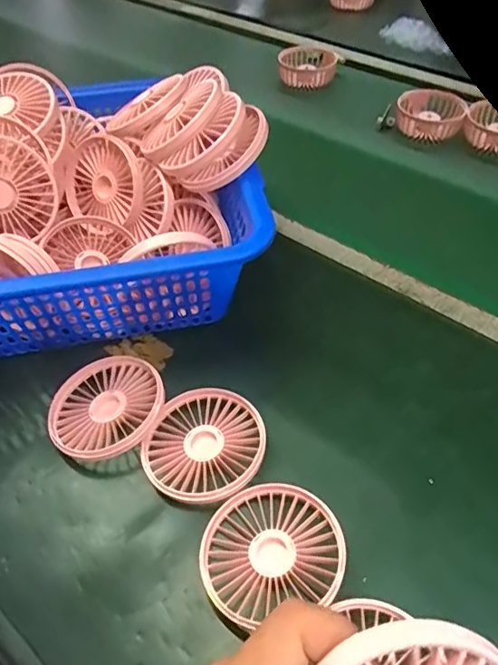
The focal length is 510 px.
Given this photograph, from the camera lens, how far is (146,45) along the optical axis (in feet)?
3.688

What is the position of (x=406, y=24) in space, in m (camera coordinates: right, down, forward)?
(0.283, -0.554, 0.925)

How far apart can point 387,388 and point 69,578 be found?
26.6 cm

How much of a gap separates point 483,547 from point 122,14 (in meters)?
1.219

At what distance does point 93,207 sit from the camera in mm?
484

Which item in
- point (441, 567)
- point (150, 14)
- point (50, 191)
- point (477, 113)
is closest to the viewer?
point (441, 567)

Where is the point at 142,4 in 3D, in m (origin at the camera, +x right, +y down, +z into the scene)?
(-0.220, -0.676, 1.059)

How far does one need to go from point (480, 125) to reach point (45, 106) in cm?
52.8

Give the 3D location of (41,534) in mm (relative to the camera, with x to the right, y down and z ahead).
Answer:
(-139, 136, 344)

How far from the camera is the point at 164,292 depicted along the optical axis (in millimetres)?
397

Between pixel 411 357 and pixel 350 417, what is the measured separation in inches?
3.12

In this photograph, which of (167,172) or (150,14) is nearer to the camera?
(167,172)

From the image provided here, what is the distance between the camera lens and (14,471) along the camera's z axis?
38.7cm

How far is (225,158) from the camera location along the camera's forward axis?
1.426 feet

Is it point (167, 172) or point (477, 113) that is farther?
point (477, 113)

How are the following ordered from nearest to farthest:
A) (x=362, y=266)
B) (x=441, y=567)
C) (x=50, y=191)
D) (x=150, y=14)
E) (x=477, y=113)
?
(x=441, y=567) → (x=50, y=191) → (x=362, y=266) → (x=477, y=113) → (x=150, y=14)

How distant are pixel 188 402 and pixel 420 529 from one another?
0.188 metres

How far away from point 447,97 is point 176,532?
0.648 metres

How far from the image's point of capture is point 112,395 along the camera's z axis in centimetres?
40.1

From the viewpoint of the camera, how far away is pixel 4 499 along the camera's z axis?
0.364 m

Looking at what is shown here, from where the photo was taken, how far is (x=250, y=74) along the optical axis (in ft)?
3.879

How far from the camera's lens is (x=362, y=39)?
949 mm

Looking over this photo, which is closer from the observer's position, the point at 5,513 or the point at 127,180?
the point at 5,513
